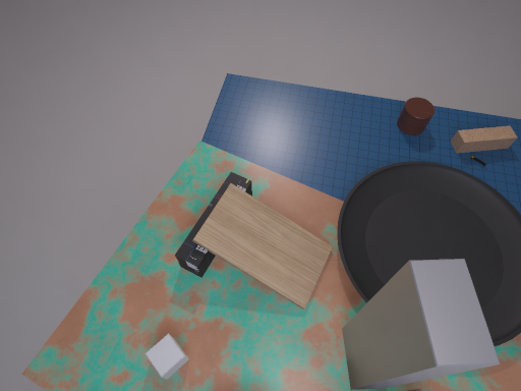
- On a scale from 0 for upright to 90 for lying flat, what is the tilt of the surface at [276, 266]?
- Approx. 73°
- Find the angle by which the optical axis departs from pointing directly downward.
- Approx. 31°
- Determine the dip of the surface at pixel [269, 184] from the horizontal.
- Approx. 0°
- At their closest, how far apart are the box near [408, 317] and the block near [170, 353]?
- Approx. 17.9 centimetres
